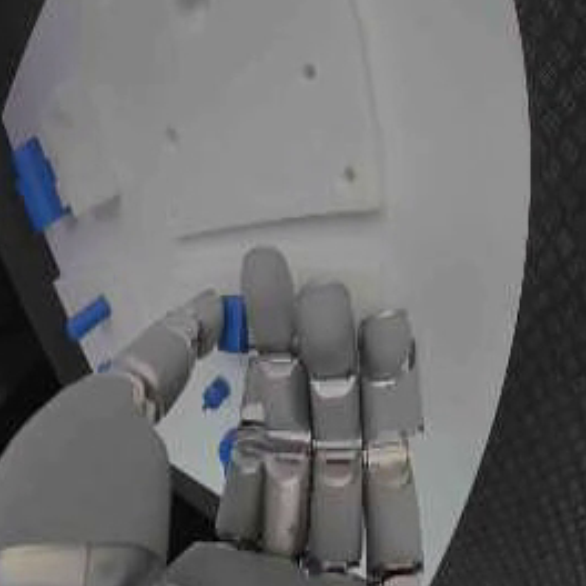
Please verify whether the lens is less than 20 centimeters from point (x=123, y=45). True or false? true
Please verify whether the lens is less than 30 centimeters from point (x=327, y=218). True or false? true
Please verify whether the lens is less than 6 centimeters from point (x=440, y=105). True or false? false
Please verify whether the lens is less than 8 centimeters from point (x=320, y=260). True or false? false
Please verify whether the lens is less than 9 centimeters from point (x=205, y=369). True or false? false
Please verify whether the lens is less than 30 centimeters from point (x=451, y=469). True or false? true
